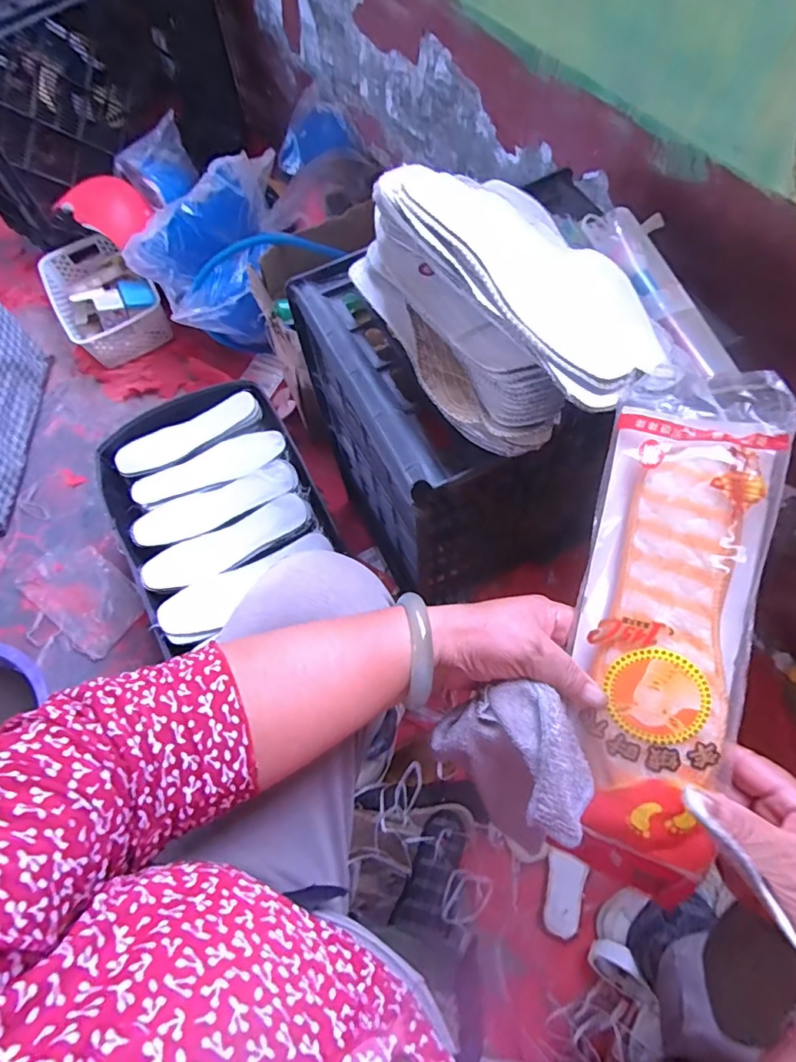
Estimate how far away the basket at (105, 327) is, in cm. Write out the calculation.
Edges: (75, 241), (135, 360)
Physical size ≈ 28.2 cm
Size in pixels = √((135 - 75)² + (360 - 241)²) = 133 px
Focal length ≈ 520 px
Depth = focal length × physical size / size in pixels = 520 × 28.2 / 133 = 110.3 cm
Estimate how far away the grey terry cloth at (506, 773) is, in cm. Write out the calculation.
Edges: (462, 706), (579, 846)
Physical size ≈ 11.3 cm
Size in pixels = √((579 - 462)² + (846 - 706)²) = 182 px
Depth = focal length × physical size / size in pixels = 520 × 11.3 / 182 = 32.3 cm
